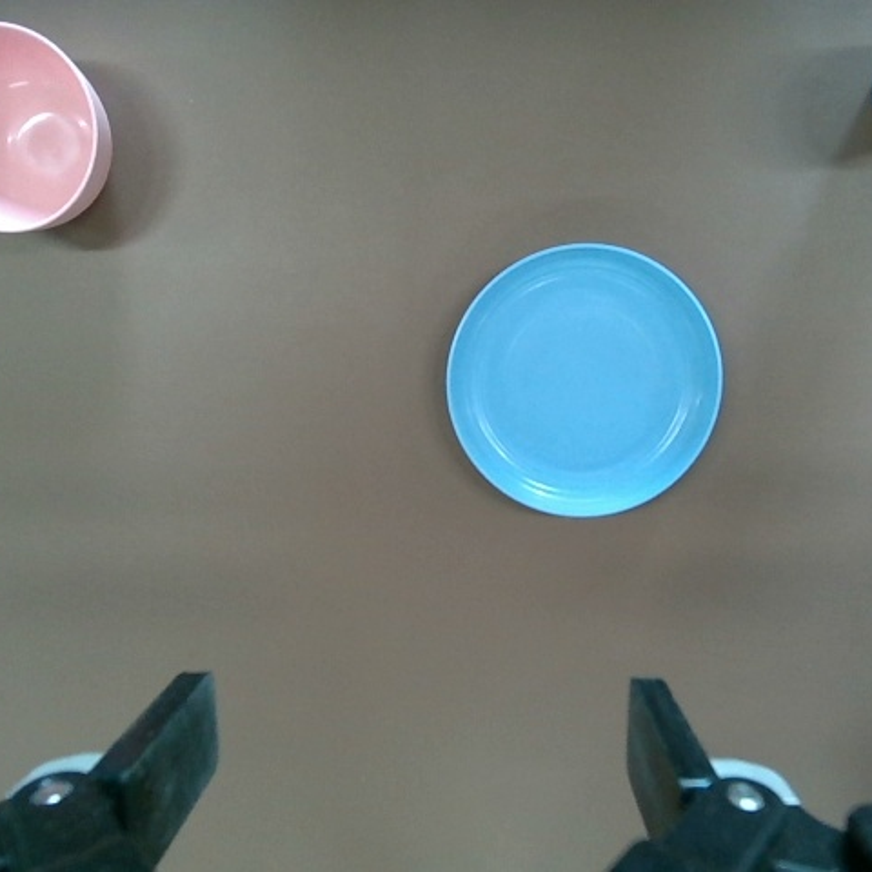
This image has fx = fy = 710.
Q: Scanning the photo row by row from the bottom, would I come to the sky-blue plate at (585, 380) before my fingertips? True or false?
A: False.
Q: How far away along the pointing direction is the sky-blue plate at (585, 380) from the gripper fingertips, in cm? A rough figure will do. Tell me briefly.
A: The sky-blue plate: 38 cm.
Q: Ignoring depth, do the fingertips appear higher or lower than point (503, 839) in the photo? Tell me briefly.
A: In the photo, the fingertips appear higher than point (503, 839).
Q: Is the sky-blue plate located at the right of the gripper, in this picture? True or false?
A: true
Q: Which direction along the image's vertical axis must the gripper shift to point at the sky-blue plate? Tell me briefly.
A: Up, in its own frame.
